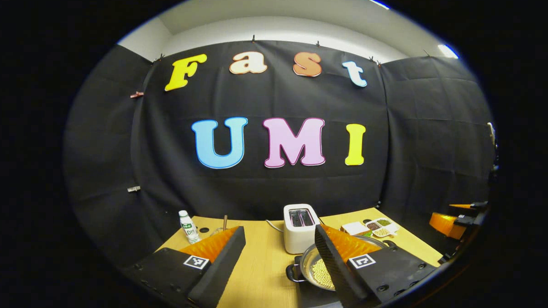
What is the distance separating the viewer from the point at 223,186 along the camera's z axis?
83.0cm

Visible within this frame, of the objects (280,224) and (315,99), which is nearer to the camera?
(280,224)

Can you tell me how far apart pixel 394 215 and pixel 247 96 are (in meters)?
1.452

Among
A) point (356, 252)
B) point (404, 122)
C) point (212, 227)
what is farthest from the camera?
point (404, 122)

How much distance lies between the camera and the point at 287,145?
83.7 cm

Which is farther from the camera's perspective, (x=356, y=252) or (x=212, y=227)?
(x=212, y=227)

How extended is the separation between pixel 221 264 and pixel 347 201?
1008 millimetres

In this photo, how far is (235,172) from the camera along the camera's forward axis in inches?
32.78

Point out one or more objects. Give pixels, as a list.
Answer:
- induction cooktop (316,301)
- pot (313,267)

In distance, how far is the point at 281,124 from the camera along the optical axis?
830 mm

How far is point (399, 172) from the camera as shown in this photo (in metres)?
0.789

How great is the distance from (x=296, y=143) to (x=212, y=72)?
0.785 meters

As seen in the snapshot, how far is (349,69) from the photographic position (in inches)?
32.42

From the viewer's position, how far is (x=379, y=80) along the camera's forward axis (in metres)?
0.830

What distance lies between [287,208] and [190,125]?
763mm

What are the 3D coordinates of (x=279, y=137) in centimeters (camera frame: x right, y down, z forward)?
(3.1, -10.9, 83.3)

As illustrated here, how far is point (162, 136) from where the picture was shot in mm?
768

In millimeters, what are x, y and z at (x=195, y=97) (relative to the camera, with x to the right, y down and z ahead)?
(-504, -411, 786)
